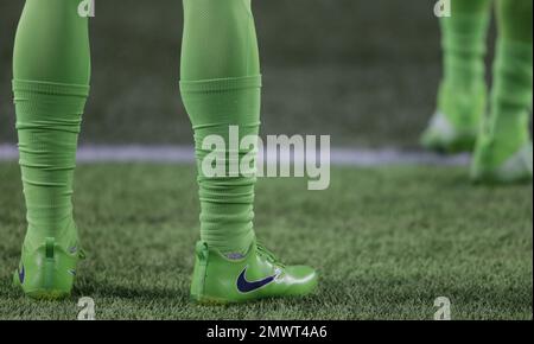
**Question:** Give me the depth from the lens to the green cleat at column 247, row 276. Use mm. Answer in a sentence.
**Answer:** The distance between the lens and the green cleat at column 247, row 276 is 2883 mm.

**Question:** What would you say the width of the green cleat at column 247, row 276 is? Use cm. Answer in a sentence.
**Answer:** Measured across, the green cleat at column 247, row 276 comes to 12.6 cm.

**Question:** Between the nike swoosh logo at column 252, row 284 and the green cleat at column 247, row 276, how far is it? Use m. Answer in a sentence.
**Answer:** The green cleat at column 247, row 276 and the nike swoosh logo at column 252, row 284 are 0.022 m apart.

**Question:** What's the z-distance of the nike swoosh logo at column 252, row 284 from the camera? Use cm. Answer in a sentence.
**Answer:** In camera coordinates, the nike swoosh logo at column 252, row 284 has a depth of 289.5 cm.

